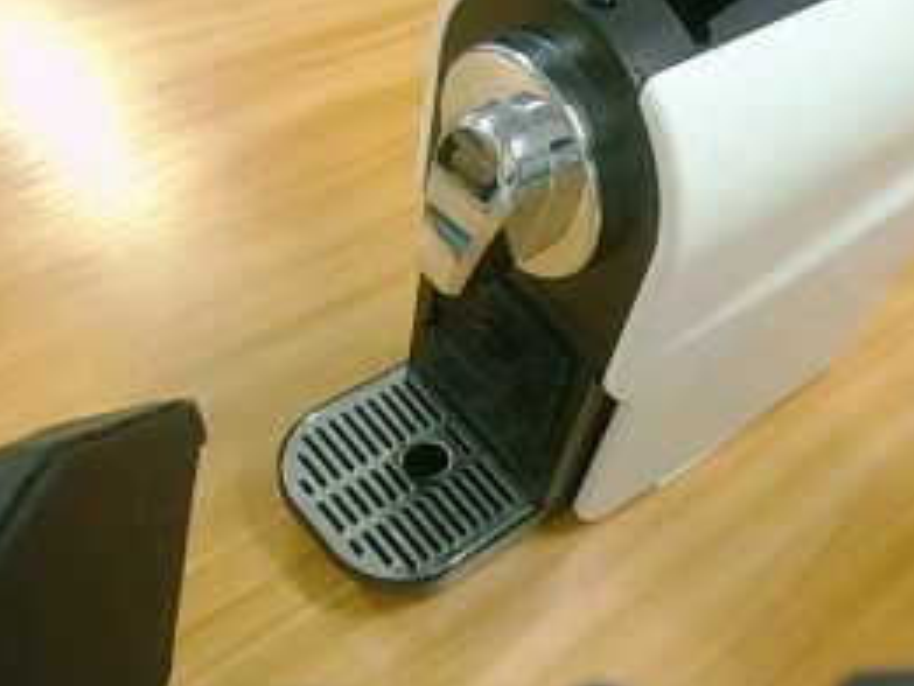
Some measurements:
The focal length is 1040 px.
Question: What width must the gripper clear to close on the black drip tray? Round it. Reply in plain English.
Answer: Around 3 inches across.

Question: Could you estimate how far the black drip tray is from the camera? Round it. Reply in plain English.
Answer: Close to 15 inches.

